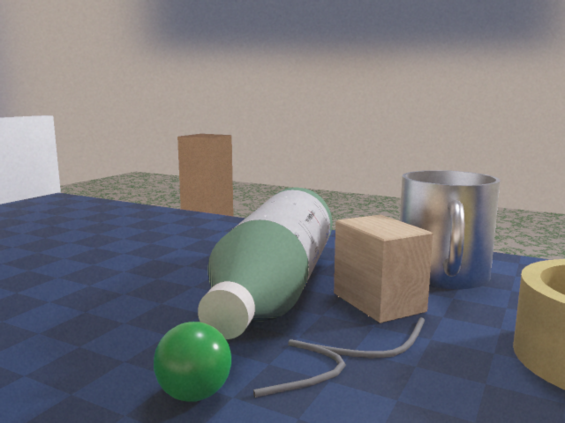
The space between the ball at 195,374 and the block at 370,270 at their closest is 12.3 cm.
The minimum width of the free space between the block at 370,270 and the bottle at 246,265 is 1.4 cm.
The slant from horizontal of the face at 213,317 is 90 deg.
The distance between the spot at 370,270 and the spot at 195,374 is 15.6 cm.
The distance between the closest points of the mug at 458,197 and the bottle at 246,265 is 6.2 cm.
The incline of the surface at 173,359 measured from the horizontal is 62 deg.
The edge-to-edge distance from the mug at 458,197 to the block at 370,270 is 2.2 cm.
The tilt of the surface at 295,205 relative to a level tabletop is 20 deg.
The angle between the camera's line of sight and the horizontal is 13 deg.
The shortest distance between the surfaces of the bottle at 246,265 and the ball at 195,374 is 0.9 cm.
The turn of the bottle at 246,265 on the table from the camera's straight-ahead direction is 13 deg.
